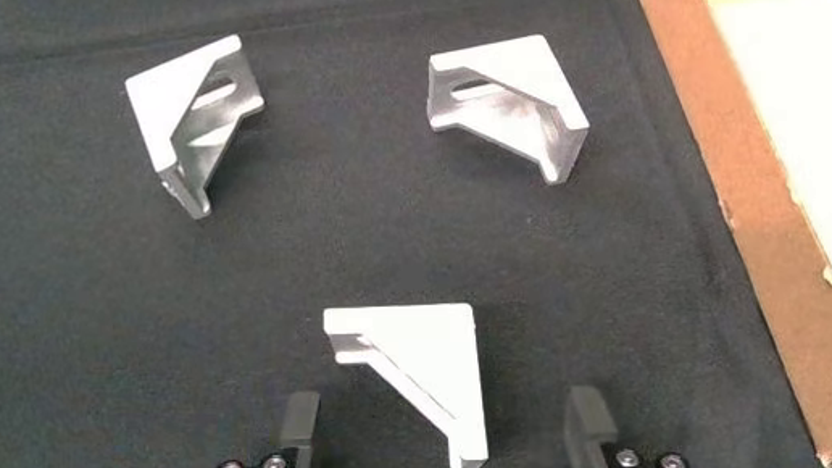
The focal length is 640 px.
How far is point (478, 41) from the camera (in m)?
0.25
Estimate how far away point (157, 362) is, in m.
0.20
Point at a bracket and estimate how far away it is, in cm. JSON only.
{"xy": [486, 99], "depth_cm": 22.6}
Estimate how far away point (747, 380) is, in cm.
19.2
